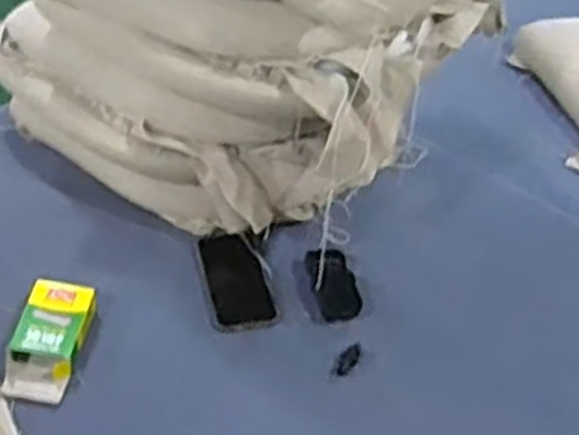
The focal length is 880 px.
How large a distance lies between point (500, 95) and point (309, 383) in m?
0.739

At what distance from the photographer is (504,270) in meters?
1.163

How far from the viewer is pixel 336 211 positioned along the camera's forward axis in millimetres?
1235

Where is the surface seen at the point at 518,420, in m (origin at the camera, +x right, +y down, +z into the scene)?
(0.245, 0.223, 1.000)

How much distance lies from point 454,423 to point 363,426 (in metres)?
0.099

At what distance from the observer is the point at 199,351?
1.045 m

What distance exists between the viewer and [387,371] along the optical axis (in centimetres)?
104.9

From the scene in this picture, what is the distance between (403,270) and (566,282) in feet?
0.642

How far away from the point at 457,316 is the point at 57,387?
0.484 meters

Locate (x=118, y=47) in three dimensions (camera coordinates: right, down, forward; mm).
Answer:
(-218, -213, 1095)

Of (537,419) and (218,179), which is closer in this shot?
(537,419)

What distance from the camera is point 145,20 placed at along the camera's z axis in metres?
1.053

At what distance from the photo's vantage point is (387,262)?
1.167 meters

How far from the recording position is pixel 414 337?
107.5cm

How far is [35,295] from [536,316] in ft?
1.971

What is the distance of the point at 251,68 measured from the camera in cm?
103.7

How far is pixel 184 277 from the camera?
1131mm

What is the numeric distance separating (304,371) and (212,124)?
32.3 cm

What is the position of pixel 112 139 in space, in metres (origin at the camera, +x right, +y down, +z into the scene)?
(-0.241, -0.105, 1.167)

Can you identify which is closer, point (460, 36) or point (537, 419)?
point (537, 419)
